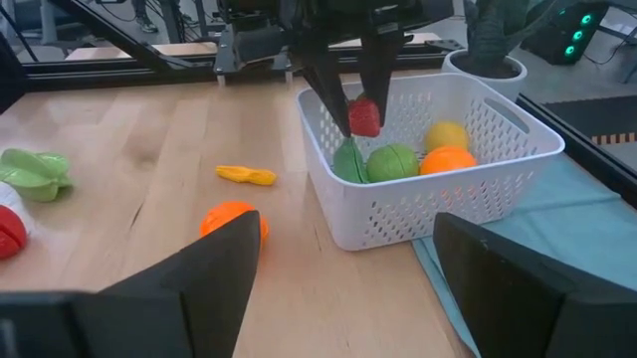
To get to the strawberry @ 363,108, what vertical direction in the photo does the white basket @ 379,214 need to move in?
up
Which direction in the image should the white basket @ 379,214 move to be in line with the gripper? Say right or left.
left
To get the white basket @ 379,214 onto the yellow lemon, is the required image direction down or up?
up
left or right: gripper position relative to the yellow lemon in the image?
left
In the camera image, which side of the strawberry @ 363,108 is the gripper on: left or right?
left
